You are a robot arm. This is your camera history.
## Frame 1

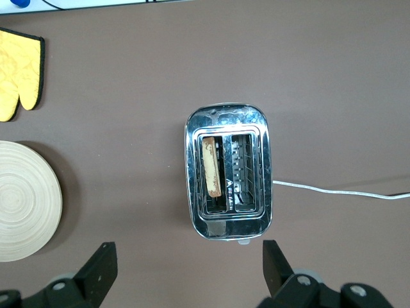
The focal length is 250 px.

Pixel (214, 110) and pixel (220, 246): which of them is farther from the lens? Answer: Pixel (220, 246).
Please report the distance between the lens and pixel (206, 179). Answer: 0.436 metres.
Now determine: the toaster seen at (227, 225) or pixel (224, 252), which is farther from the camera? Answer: Pixel (224, 252).
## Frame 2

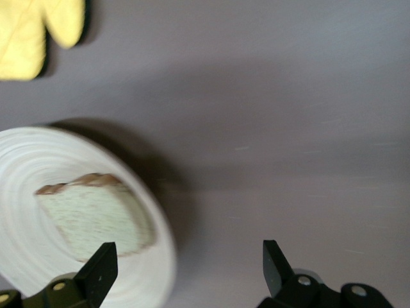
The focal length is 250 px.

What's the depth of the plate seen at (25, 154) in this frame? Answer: 0.298 metres.
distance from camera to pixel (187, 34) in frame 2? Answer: 0.238 metres.
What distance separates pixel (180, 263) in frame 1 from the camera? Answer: 0.644 metres.
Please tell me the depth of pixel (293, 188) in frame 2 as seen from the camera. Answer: 0.268 metres.
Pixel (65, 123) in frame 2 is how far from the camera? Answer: 0.307 metres.
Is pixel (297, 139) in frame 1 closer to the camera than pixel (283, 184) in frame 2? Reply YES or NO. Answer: NO.
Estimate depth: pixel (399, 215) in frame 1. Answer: 0.620 metres.
